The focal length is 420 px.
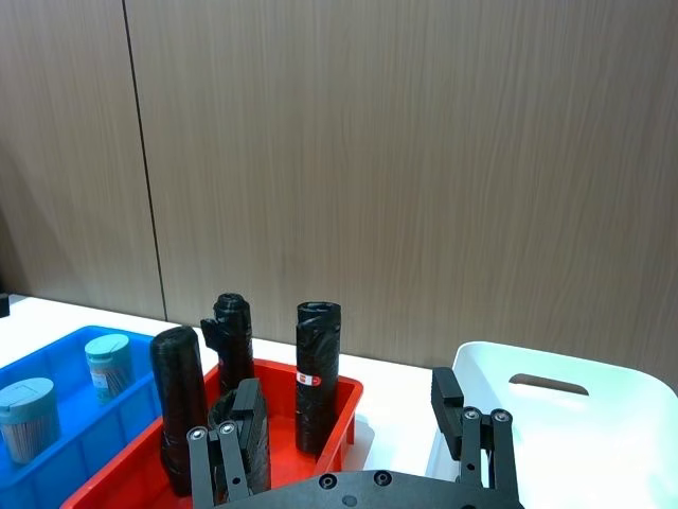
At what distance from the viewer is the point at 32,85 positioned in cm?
67.7

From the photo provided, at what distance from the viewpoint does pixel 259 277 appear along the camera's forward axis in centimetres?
66.1

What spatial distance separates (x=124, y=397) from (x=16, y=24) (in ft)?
2.034

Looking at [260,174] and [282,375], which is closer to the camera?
[282,375]

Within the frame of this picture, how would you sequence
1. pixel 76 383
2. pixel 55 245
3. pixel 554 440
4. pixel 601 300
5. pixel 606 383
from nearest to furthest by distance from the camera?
pixel 606 383 < pixel 554 440 < pixel 601 300 < pixel 76 383 < pixel 55 245

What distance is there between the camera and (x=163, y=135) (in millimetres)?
636

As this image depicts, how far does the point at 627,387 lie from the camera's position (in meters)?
0.414

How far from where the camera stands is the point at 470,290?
0.563 meters

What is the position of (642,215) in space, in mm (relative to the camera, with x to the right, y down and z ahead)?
(351, -45, 475)

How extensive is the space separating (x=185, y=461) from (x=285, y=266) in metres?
0.315

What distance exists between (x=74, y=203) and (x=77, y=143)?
0.107 meters

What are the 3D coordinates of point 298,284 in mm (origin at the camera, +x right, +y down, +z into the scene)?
(-60, 46, 643)

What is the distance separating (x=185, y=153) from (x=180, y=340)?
37.1 centimetres

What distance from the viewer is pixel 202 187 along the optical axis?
25.32 inches

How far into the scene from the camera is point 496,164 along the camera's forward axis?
1.663 feet

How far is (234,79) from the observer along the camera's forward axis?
0.576 m

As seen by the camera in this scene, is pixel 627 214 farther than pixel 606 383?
Yes

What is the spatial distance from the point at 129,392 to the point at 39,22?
1.936 feet

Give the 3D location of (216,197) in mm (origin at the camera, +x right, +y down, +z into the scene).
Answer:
(-185, -88, 642)

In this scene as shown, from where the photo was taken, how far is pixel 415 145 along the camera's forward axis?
529 millimetres

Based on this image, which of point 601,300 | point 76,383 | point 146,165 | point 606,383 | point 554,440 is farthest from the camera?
point 146,165

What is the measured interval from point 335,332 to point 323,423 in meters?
0.099

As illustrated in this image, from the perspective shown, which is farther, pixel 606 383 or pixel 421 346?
pixel 421 346
